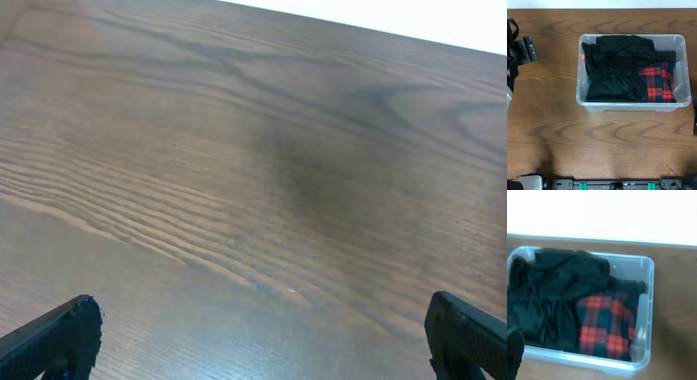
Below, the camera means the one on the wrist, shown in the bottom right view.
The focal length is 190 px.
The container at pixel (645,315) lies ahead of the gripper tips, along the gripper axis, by 26.2 cm.
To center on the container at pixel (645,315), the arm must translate right.
